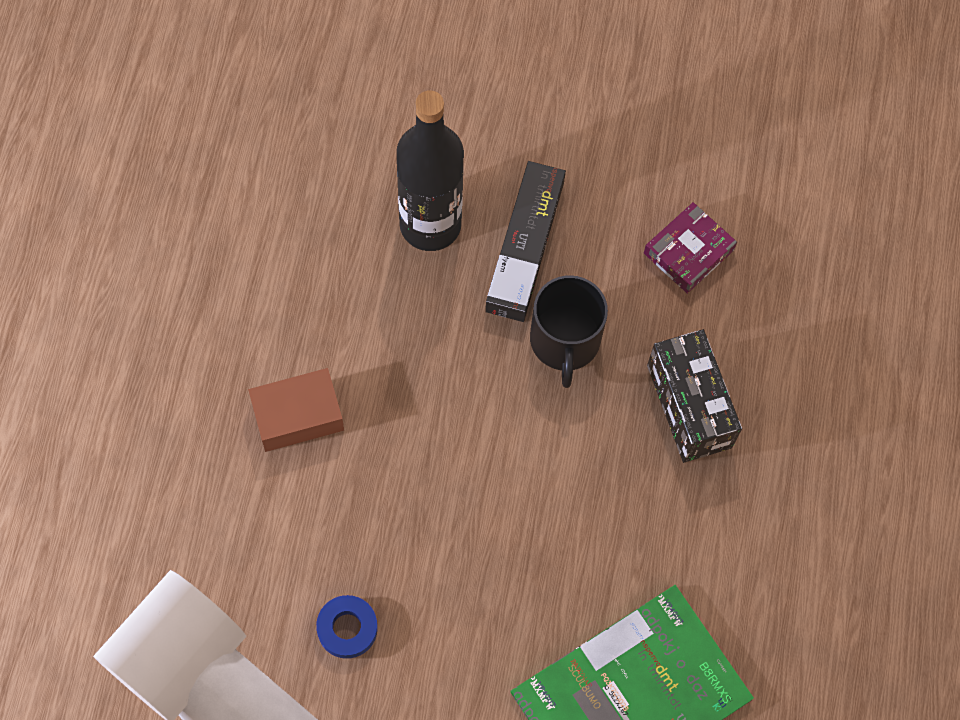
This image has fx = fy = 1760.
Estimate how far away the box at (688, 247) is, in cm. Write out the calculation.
Physical size ≈ 8.9 cm
Edges: (664, 272), (715, 222)
Size in the image = √((715 - 664)² + (272 - 222)²) = 71 px
Distance from the camera = focal length · physical size / size in the image = 1760 · 8.9 / 71 = 220.6 cm
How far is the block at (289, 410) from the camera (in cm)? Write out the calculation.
Physical size ≈ 9.5 cm
Edges: (256, 420), (336, 398)
Size in the image = √((336 - 256)² + (420 - 398)²) = 83 px
Distance from the camera = focal length · physical size / size in the image = 1760 · 9.5 / 83 = 201.4 cm
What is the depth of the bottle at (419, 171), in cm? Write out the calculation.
Physical size ≈ 7.3 cm
Edges: (397, 171), (462, 171)
Size in the image = 462 - 397 = 65 px
Distance from the camera = focal length · physical size / size in the image = 1760 · 7.3 / 65 = 197.7 cm
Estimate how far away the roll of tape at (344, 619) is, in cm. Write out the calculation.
Physical size ≈ 6.9 cm
Edges: (337, 597), (356, 656)
Size in the image = √((356 - 337)² + (656 - 597)²) = 62 px
Distance from the camera = focal length · physical size / size in the image = 1760 · 6.9 / 62 = 195.9 cm
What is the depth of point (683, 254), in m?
2.118
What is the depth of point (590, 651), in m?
1.961
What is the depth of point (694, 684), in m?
1.951
